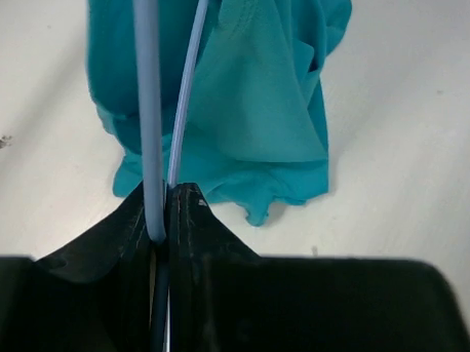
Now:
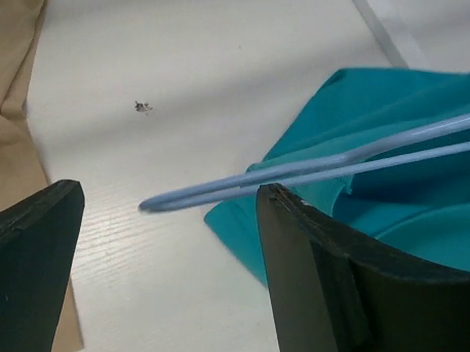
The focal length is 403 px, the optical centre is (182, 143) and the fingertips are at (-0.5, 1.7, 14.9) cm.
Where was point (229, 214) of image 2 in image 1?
[131, 171]
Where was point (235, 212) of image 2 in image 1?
[134, 166]
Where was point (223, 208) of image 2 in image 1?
[122, 173]
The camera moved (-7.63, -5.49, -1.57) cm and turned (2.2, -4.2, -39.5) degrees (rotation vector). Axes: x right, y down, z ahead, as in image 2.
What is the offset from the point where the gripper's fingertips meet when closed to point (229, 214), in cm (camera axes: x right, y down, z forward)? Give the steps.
Same point in image 1: (131, 171)
Lens distortion: small
Without the rotation = (131, 171) rotated by (-2.2, 4.2, 39.5) degrees = (147, 156)
Shift in x = 147 − 229 = -82 px
Pixels from centre = 147 − 182 = -35 px
Depth = (focal length × move right − pixels from centre × move ahead) / shift = (403 × (-7.63) − (-35) × (-1.57)) / (-82) = (-3074.89 − 54.95) / (-82) = -3129.84 / (-82) = 38.2 cm
Right of the camera = (x − centre x) × depth / focal length = (229 − 182) × 38.2 / 403 = 4.5 cm
Down from the camera = (y − centre y) × depth / focal length = (214 − 143) × 38.2 / 403 = 6.7 cm
From the fingertips = (right, down, depth) − fingertips = (4.5, 6.7, 38.2) − (-0.5, 1.7, 14.9) = (5.0, 5.0, 23.3) cm
Would closing now pinch that exact spot? no
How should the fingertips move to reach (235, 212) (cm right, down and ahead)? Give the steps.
Same point in image 1: (134, 166)
Lens distortion: small
Without the rotation = (134, 166) rotated by (-2.2, 4.2, 39.5) degrees = (153, 154)
Shift in x = 153 − 235 = -82 px
Pixels from centre = 153 − 182 = -29 px
Depth = (focal length × move right − pixels from centre × move ahead) / shift = (403 × (-7.63) − (-29) × (-1.57)) / (-82) = (-3074.89 − 45.53) / (-82) = -3120.42 / (-82) = 38.1 cm
Right of the camera = (x − centre x) × depth / focal length = (235 − 182) × 38.1 / 403 = 5.0 cm
Down from the camera = (y − centre y) × depth / focal length = (212 − 143) × 38.1 / 403 = 6.5 cm
From the fingertips = (right, down, depth) − fingertips = (5.0, 6.5, 38.1) − (-0.5, 1.7, 14.9) = (5.5, 4.8, 23.2) cm
Would closing now pinch that exact spot? no
